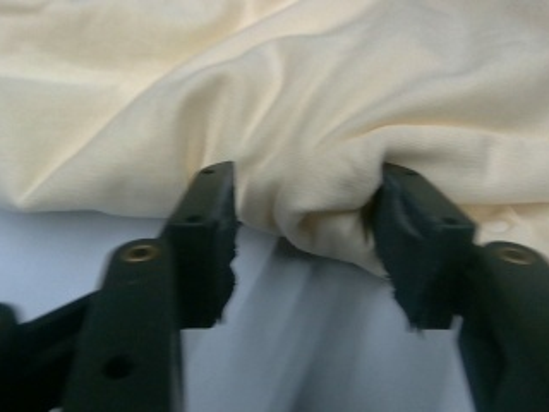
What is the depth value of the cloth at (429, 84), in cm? 9.6cm
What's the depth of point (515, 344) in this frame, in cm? 5.4cm
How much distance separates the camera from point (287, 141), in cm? 10.4cm
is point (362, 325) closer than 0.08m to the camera No
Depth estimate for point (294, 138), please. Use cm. 10.3cm
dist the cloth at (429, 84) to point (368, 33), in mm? 26mm
